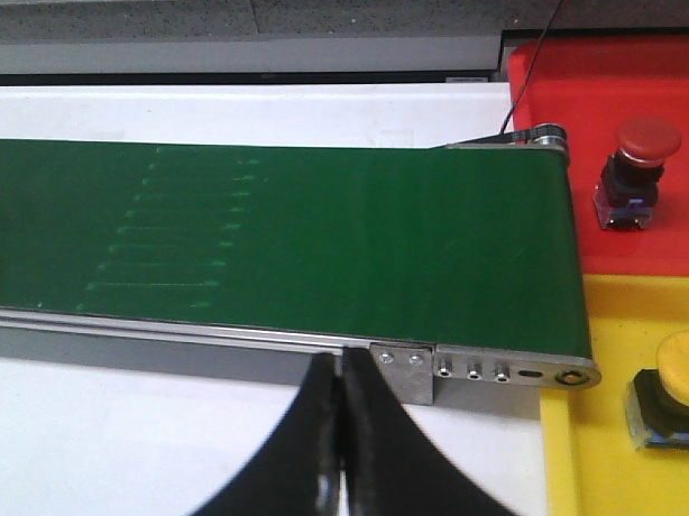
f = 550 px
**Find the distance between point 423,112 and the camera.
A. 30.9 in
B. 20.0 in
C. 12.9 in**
B

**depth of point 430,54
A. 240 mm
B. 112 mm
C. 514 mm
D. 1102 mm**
C

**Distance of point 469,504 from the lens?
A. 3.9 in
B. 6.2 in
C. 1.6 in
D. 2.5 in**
D

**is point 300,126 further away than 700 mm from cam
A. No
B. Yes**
A

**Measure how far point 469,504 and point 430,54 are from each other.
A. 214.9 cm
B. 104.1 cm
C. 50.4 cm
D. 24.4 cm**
C

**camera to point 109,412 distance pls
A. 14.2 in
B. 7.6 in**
A

